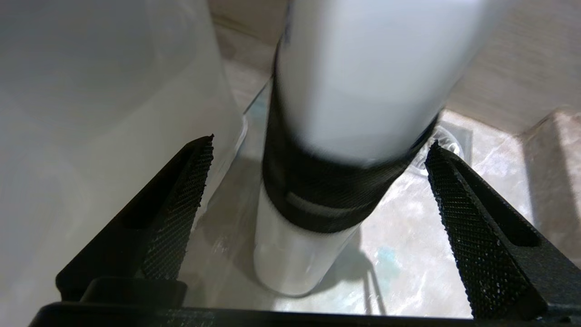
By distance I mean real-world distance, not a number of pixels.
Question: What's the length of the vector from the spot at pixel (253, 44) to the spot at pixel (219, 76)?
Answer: 8.9 inches

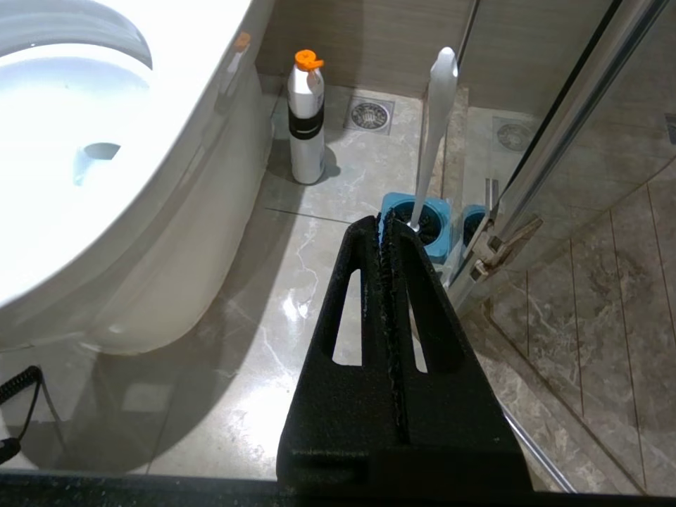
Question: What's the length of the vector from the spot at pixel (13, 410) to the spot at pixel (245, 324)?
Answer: 14.7 inches

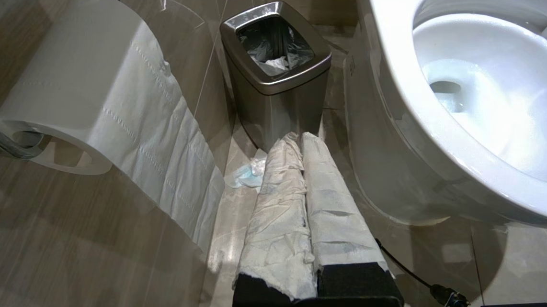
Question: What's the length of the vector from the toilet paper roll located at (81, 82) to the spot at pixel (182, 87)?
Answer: 13.9 inches

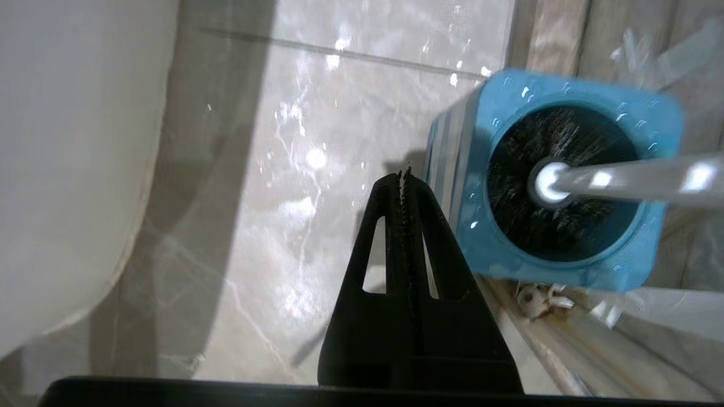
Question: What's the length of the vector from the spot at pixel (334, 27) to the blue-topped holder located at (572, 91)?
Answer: 8.7 inches

